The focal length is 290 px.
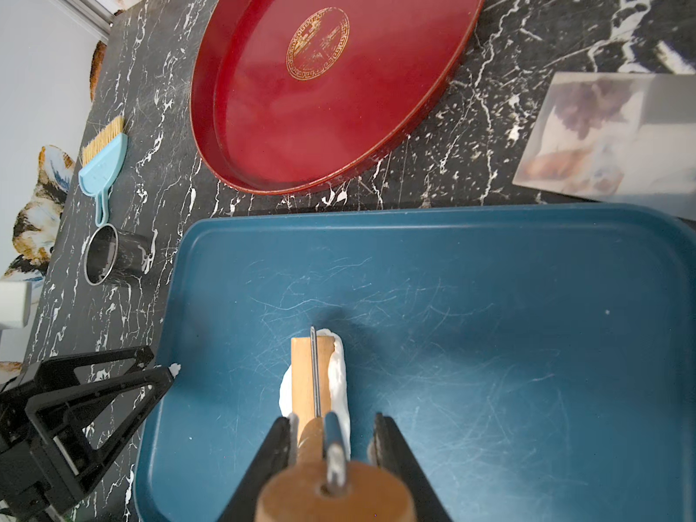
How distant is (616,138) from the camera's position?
172mm

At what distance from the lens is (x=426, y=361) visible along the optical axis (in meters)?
0.186

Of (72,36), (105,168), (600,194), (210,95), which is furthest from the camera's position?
(72,36)

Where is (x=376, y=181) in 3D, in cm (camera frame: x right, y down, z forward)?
(2.2, -5.8, 23.2)

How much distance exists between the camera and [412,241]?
0.206 meters

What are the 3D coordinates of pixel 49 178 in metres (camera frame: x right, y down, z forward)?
(-0.572, -0.147, 0.536)

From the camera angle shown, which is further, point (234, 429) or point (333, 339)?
point (234, 429)

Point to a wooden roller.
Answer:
(302, 380)

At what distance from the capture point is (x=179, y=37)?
41.7 cm

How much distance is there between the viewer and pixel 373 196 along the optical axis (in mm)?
231

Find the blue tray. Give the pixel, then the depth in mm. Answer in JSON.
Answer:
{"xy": [518, 294], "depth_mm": 173}

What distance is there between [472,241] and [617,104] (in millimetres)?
106

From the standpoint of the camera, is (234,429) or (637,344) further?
(234,429)

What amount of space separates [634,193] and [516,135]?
0.069 metres

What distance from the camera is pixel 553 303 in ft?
0.543

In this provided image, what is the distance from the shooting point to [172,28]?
43.0 centimetres

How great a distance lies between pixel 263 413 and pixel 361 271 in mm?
131

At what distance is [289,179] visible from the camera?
0.876ft

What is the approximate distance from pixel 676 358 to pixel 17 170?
0.848m
